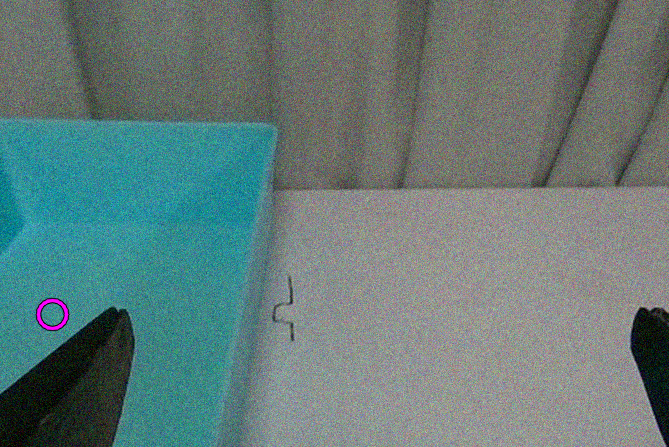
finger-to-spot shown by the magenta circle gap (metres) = 0.416
